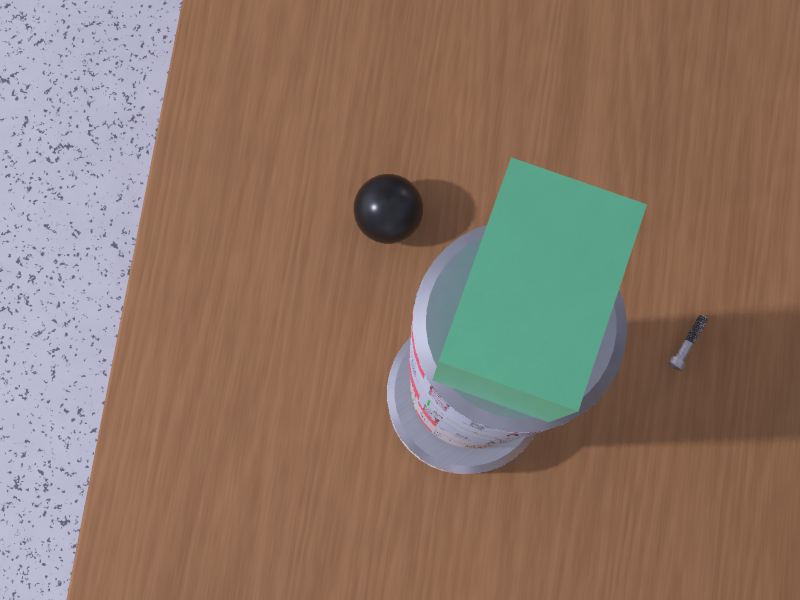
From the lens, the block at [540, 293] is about 270mm away.
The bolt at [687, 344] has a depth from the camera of 595mm.
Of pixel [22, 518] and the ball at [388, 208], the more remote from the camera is pixel [22, 518].
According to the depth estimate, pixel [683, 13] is 636mm from the camera.
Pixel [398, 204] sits 577mm from the camera.
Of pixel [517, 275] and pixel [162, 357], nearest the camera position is pixel [517, 275].
